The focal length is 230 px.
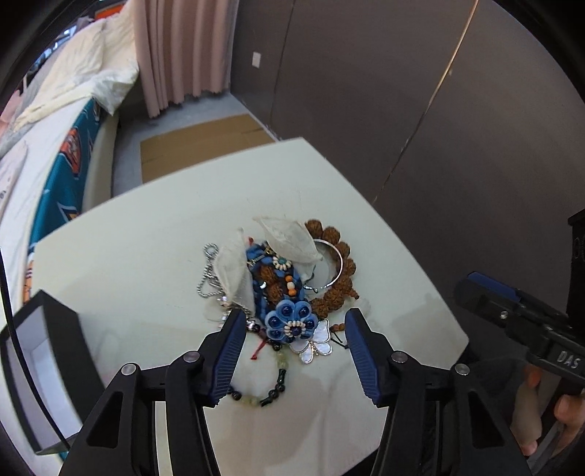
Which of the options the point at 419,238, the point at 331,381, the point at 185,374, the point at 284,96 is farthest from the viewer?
the point at 284,96

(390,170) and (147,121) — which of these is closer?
(390,170)

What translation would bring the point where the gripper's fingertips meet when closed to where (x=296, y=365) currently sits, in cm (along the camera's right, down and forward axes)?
(0.2, 5.2, 3.2)

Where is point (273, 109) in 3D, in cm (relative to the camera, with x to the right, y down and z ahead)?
(-10.6, -74.0, 97.6)

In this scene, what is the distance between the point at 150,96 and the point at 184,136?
36.2cm

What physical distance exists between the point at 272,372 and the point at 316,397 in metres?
0.04

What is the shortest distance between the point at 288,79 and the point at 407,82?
595 mm

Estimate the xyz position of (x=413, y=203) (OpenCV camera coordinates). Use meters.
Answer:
(0.340, -0.145, 0.566)

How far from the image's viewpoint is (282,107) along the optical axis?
90.3cm

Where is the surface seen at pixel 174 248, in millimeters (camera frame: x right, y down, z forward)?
(-114, -6, 193)

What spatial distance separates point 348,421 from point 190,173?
31.0 cm

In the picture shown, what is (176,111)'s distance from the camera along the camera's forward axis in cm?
112.0

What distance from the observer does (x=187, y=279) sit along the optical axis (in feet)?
0.60

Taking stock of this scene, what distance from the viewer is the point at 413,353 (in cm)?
17.8

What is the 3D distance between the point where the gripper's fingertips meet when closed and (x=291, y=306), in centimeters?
2.1

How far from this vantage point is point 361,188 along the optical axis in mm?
727

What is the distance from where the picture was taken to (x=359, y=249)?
228 millimetres

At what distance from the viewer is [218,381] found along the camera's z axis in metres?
0.07

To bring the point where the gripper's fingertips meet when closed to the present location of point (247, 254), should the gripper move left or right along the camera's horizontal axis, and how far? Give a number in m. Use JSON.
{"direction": "left", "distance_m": 0.039}

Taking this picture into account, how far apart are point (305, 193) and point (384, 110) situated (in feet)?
1.60

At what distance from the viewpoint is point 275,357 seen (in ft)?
0.54

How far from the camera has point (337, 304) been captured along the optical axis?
181 mm

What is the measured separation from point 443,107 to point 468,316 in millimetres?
572

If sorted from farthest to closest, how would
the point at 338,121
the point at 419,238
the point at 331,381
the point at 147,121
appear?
the point at 147,121, the point at 338,121, the point at 419,238, the point at 331,381

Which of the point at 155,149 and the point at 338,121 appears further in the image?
the point at 155,149

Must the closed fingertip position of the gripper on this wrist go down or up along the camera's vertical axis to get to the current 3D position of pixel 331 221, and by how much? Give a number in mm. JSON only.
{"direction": "up", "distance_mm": 70}

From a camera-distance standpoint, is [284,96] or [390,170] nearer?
[390,170]
